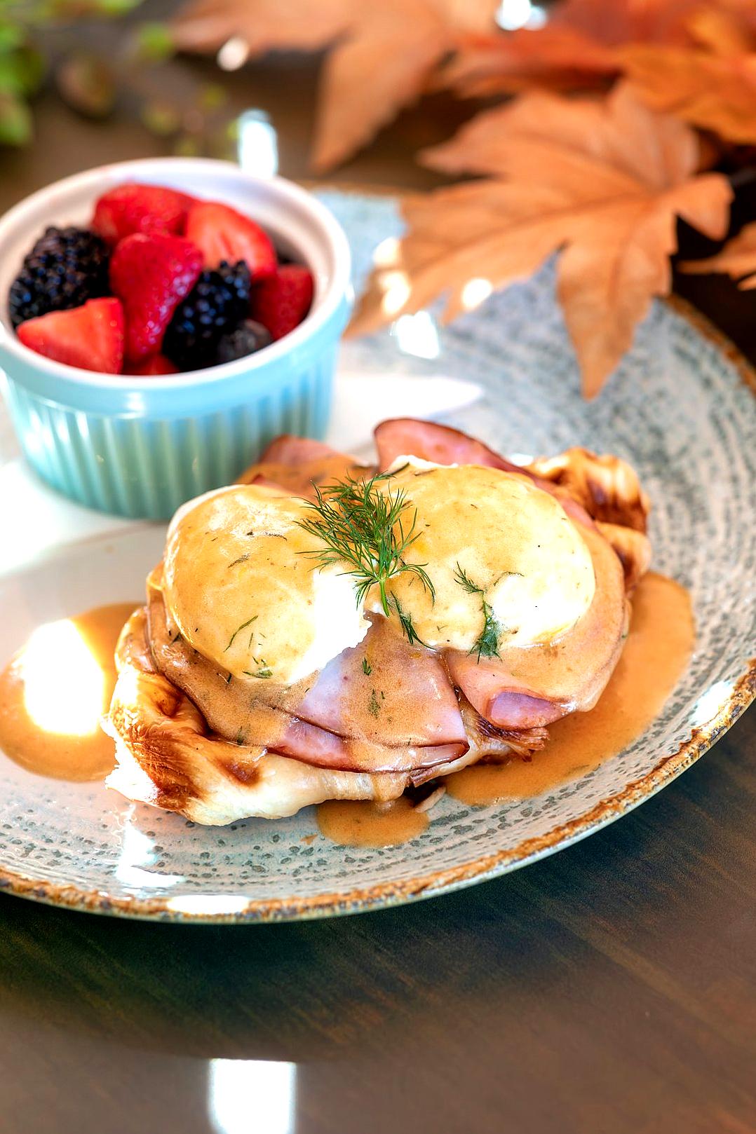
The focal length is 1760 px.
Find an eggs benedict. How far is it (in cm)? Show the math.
Position in the image: (367, 626)
Edge pixels: (108, 721), (644, 522)
Span in the image = √((644 - 108)² + (721 - 522)²) = 572 px
Actual span ≈ 14.1 cm
Distance = focal length · actual span / span in the image = 1760 · 14.1 / 572 = 43.4 cm
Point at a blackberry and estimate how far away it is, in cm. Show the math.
Position in the image: (208, 315)
Edge pixels: (175, 363), (244, 262)
Span in the image = √((244 - 175)² + (363 - 262)²) = 122 px
Actual span ≈ 3.5 cm
Distance = focal length · actual span / span in the image = 1760 · 3.5 / 122 = 50.5 cm
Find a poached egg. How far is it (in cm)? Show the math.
Position in the image: (488, 557)
Edge pixels: (390, 477), (572, 625)
Span in the image = √((572 - 390)² + (625 - 477)²) = 235 px
Actual span ≈ 5.8 cm
Distance = focal length · actual span / span in the image = 1760 · 5.8 / 235 = 43.4 cm
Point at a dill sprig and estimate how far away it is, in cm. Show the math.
Position in the image: (366, 533)
Edge pixels: (332, 486), (418, 640)
Span in the image = √((418 - 332)² + (640 - 486)²) = 176 px
Actual span ≈ 4.4 cm
Distance = focal length · actual span / span in the image = 1760 · 4.4 / 176 = 44.0 cm
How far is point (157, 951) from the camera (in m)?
0.42
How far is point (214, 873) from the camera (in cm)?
42.7
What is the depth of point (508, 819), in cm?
43.3
